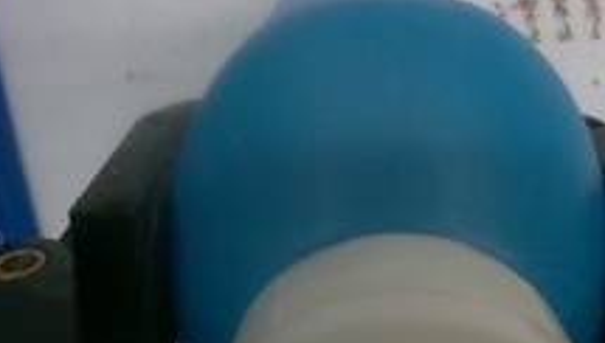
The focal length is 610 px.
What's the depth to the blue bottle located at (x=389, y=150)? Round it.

7 centimeters.

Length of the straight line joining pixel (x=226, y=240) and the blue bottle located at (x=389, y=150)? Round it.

2 centimeters.

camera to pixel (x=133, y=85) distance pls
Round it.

23 centimeters.

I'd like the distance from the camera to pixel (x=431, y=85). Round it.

7 centimeters.

